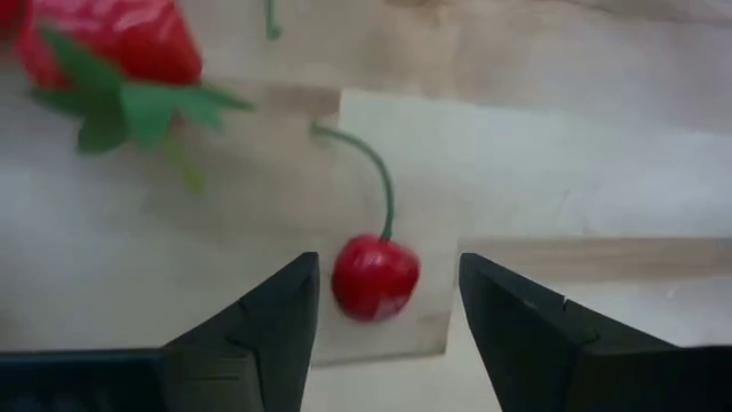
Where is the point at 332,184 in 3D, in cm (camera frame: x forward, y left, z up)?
(12.0, 1.1, 0.7)

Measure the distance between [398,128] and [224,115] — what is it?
54mm

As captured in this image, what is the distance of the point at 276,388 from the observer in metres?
0.066

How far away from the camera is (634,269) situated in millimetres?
175

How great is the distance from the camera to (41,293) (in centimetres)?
10.1

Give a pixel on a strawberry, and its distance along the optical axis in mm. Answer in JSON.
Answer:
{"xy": [109, 46], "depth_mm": 69}

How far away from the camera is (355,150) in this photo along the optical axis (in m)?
0.120

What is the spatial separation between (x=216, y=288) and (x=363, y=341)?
0.054 m

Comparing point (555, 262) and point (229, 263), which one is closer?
point (229, 263)

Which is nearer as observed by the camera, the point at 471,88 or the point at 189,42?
the point at 189,42

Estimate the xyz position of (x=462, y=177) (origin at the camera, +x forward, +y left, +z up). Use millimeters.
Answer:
(133, -35, 10)

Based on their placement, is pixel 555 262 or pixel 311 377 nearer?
pixel 311 377

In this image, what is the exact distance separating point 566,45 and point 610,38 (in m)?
0.021

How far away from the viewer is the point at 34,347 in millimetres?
101

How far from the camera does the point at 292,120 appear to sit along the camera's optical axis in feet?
0.370

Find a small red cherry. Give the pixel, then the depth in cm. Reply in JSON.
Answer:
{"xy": [375, 276], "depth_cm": 10.9}

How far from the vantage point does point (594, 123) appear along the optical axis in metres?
0.146

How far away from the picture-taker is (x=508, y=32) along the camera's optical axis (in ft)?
0.423

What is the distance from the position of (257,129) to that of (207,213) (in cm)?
2.9
